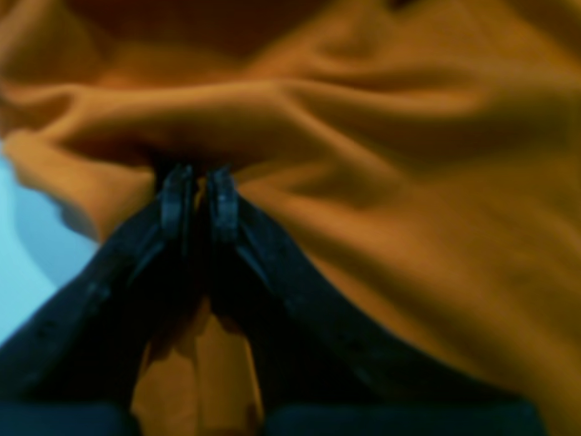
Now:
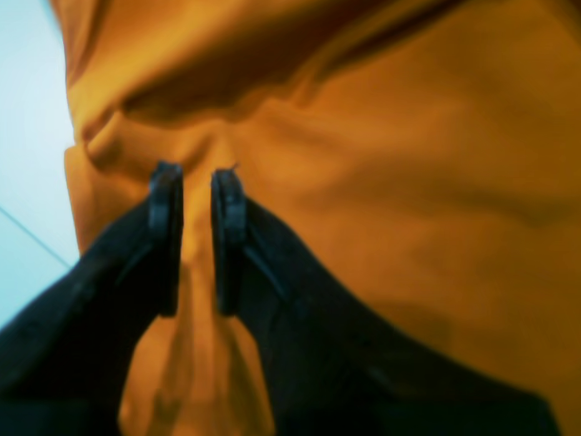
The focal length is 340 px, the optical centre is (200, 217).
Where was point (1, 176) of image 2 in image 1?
out of view
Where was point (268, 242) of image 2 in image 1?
on the gripper
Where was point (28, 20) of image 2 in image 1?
out of view
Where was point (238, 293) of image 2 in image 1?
on the gripper
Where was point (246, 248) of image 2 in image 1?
on the gripper
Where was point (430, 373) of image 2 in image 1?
on the gripper
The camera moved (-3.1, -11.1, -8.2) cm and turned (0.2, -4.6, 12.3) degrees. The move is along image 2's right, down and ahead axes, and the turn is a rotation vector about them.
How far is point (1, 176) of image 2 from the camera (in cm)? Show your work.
In image 1: out of view, so can't triangulate
Estimated depth: about 18.4 cm
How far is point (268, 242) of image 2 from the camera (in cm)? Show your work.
In image 1: it moves with the camera, so can't triangulate
Estimated depth: about 7.7 cm
